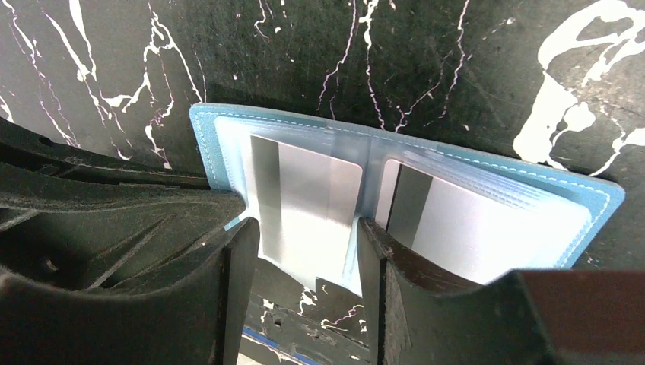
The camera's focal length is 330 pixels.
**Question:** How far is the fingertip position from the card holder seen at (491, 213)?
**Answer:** 76 mm

